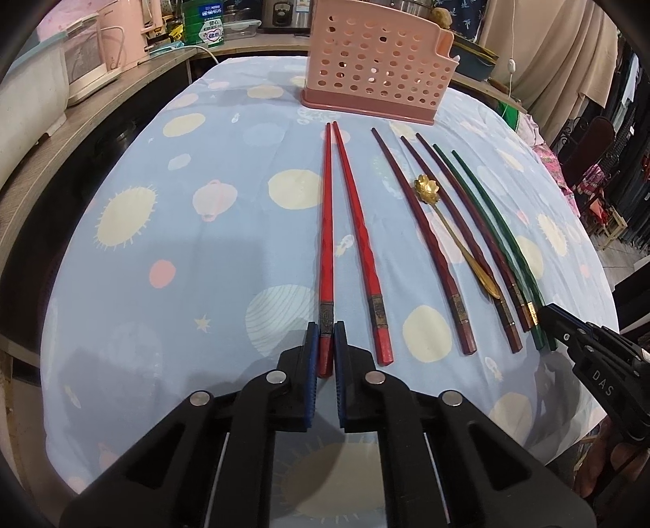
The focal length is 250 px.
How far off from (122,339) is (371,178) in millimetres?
219

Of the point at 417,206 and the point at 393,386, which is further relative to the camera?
the point at 417,206

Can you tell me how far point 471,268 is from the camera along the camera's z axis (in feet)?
0.54

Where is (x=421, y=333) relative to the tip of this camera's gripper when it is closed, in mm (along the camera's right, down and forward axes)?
(56, 6, 5)

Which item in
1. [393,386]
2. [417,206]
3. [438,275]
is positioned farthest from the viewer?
[417,206]

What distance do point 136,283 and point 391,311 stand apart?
0.528 ft

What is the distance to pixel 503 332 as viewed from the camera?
139mm

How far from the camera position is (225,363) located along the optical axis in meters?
0.11

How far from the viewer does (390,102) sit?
0.845 feet

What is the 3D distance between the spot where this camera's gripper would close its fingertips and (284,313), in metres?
0.02

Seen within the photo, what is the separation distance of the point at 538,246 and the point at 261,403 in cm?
28.1

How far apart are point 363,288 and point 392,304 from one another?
0.02 metres

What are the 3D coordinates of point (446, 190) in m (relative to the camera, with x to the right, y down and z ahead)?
(0.113, -0.069, 0.208)

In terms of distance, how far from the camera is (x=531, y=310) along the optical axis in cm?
14.8

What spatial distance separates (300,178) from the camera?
7.40 inches

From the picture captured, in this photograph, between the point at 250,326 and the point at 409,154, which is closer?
the point at 250,326

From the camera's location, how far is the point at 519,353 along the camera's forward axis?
0.433 ft

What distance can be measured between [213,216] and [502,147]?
16.94 inches

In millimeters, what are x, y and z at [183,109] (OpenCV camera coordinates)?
(-186, -201, 242)

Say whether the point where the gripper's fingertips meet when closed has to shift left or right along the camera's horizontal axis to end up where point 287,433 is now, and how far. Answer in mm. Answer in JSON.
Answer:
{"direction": "left", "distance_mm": 18}

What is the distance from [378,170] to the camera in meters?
0.21

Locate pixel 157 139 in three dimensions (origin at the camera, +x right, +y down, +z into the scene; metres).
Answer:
(-0.187, -0.138, 0.206)

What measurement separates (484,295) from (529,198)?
8.06 inches

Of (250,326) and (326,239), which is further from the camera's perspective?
(326,239)

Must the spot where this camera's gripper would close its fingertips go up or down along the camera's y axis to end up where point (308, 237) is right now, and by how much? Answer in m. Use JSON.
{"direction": "up", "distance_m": 0.051}

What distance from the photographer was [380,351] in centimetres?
12.5

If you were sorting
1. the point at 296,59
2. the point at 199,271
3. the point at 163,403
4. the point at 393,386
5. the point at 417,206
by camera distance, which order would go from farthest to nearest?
the point at 296,59 → the point at 417,206 → the point at 199,271 → the point at 163,403 → the point at 393,386
